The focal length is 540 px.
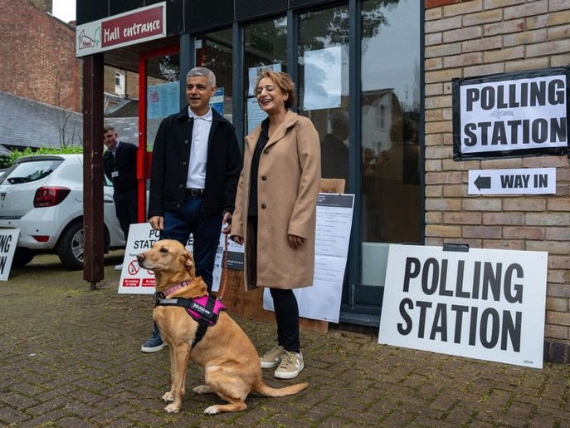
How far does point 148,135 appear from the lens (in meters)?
6.90

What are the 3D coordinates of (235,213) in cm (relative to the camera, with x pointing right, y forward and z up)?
(-36, 389, 1)

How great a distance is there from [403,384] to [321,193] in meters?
2.01

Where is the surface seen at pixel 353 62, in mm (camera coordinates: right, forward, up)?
(622, 4852, 1365)

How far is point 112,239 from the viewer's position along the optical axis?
8581mm

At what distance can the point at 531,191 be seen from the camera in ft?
13.0

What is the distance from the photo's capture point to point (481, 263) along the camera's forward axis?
415 centimetres

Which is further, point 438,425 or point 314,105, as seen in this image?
point 314,105

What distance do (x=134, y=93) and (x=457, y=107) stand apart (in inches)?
1483

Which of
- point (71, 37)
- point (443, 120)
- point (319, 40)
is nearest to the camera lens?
point (443, 120)

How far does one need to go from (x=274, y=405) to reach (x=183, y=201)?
1.68 m

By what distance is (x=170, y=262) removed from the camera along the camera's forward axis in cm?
312

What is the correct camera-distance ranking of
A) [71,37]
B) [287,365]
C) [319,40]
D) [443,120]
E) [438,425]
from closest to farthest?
[438,425], [287,365], [443,120], [319,40], [71,37]

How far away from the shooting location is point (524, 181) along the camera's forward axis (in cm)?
400

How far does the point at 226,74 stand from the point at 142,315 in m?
2.69

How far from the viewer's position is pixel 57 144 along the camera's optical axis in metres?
25.4

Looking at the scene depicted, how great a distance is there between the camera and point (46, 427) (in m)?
2.79

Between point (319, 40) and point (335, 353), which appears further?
point (319, 40)

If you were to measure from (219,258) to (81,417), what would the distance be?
2828 mm

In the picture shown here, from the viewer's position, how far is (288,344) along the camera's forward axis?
3688 mm

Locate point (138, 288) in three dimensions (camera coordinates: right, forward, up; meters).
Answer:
(-1.70, 6.21, -0.87)

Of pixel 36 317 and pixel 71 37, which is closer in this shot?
pixel 36 317

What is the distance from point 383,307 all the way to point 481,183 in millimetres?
1267
